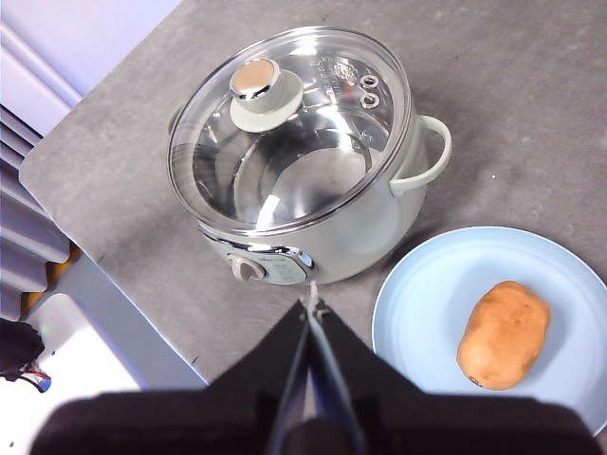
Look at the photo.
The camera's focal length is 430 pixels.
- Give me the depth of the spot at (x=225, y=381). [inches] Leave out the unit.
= 3.2
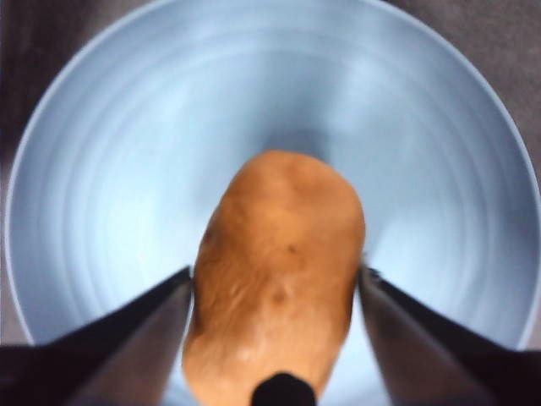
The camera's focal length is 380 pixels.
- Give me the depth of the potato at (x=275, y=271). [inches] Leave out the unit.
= 4.1
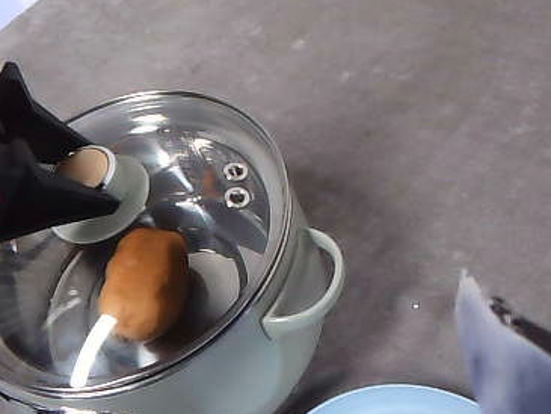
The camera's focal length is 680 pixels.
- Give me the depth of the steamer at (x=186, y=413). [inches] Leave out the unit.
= 16.5
